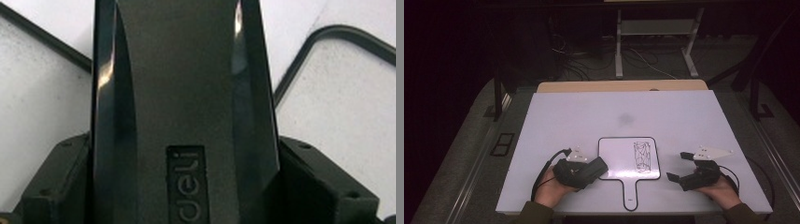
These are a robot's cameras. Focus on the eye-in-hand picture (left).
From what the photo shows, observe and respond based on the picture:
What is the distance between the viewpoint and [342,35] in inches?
6.68

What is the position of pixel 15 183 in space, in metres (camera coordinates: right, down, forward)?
(-0.064, 0.025, 0.116)

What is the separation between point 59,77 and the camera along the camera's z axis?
136 millimetres

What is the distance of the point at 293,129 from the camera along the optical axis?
14.6cm

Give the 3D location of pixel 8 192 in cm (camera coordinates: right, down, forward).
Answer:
(-6.6, 2.8, 11.4)

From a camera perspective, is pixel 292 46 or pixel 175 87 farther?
pixel 292 46

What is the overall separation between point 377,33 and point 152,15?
12.2 centimetres

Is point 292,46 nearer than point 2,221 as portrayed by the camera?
No

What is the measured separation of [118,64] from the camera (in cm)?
8.7

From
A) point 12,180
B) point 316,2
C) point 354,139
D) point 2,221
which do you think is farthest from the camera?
point 316,2

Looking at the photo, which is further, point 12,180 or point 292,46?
point 292,46

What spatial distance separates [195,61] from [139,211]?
1.55 inches

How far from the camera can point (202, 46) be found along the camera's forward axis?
9.2cm

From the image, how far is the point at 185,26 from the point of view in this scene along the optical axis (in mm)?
94

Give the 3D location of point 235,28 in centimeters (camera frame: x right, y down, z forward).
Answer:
(0.9, -2.1, 9.6)

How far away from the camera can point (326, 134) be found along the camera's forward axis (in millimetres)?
148

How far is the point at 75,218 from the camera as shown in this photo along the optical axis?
0.225 feet

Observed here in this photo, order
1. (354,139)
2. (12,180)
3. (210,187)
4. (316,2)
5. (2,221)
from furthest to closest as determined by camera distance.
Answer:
1. (316,2)
2. (354,139)
3. (12,180)
4. (210,187)
5. (2,221)

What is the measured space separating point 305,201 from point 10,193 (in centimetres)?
9.5

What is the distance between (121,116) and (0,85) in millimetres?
77

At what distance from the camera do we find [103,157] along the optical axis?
0.259 ft
